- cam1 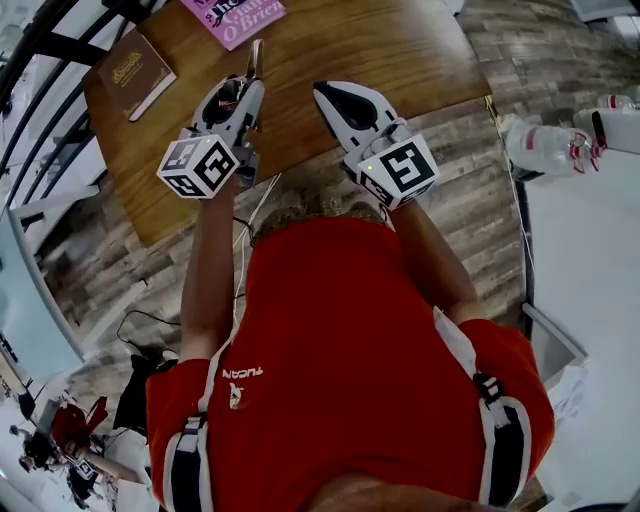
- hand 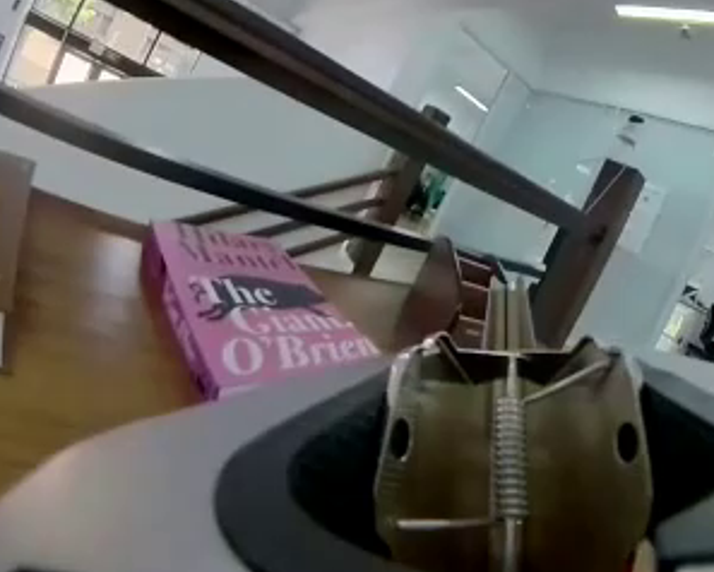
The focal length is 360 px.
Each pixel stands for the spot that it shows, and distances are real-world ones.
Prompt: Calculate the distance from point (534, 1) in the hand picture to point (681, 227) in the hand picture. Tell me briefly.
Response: About 246 cm apart.

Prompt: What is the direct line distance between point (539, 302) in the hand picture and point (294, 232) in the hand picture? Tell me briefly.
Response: Around 164 cm.

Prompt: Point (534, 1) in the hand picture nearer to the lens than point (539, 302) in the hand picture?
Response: no

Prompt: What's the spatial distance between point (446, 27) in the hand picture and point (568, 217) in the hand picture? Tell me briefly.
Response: Roughly 308 cm.

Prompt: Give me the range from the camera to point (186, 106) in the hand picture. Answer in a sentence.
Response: It's roughly 178 cm from the lens.

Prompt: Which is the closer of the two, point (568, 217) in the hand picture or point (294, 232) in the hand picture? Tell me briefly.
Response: Point (568, 217) in the hand picture, it seems.

